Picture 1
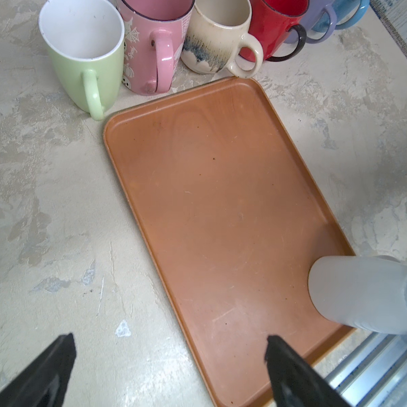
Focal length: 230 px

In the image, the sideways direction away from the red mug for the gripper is left.
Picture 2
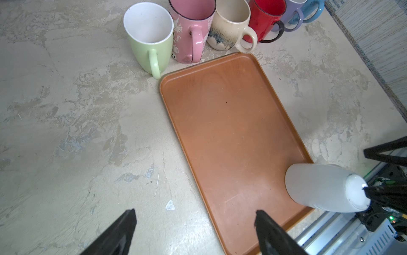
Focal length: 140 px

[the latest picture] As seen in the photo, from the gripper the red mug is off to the right.
